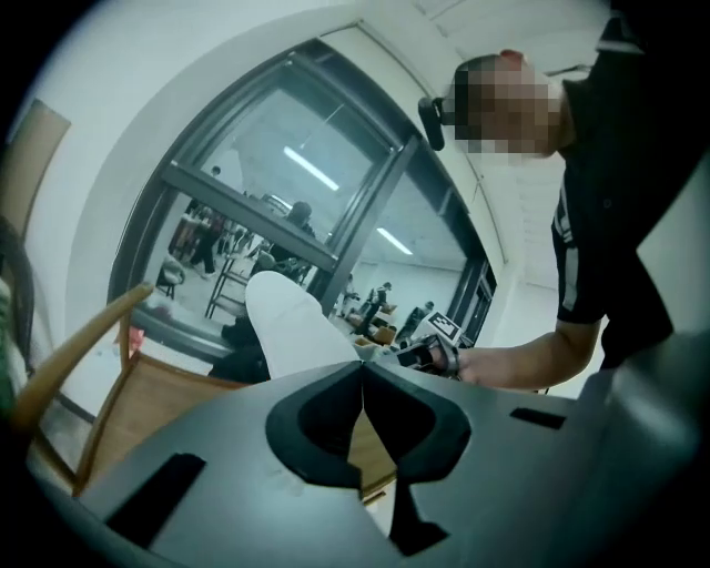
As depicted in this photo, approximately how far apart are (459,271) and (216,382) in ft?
7.774

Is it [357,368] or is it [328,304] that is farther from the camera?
[328,304]

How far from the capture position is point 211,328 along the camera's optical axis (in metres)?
0.777

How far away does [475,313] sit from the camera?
2.295 meters

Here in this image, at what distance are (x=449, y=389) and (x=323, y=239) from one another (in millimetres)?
864

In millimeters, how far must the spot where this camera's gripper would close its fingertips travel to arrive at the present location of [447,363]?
186

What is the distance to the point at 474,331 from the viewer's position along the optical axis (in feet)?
7.312

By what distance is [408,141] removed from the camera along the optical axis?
2.780 feet

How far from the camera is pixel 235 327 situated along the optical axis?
0.822m

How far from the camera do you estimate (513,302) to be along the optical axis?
78.94 inches

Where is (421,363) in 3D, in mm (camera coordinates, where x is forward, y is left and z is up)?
(227, -94, -121)

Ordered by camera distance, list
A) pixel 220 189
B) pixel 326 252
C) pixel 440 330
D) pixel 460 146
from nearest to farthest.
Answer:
pixel 440 330 < pixel 220 189 < pixel 326 252 < pixel 460 146

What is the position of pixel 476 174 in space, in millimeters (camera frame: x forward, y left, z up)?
(1279, -1174, 1067)

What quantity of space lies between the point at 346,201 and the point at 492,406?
98.9 centimetres

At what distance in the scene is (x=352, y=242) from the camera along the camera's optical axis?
0.796m

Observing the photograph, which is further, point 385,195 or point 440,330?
point 385,195

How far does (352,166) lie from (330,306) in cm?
80.7

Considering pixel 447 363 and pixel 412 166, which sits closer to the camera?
pixel 447 363

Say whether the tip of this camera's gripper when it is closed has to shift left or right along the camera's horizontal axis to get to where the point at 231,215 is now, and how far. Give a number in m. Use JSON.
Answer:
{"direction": "left", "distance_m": 0.502}

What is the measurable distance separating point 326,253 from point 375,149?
0.716 meters

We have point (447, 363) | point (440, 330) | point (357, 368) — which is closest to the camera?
point (357, 368)

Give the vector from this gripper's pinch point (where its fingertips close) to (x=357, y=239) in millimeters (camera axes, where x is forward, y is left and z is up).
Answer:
(696, 8, 267)

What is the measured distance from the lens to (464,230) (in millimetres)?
1594

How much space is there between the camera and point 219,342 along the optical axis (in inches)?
27.00

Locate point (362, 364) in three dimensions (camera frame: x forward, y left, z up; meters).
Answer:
(0.100, -0.003, -0.052)

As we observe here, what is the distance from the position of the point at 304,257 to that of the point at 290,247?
0.079 m

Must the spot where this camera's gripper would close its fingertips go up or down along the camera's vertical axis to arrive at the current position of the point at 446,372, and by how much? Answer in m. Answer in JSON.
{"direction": "down", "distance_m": 0.088}
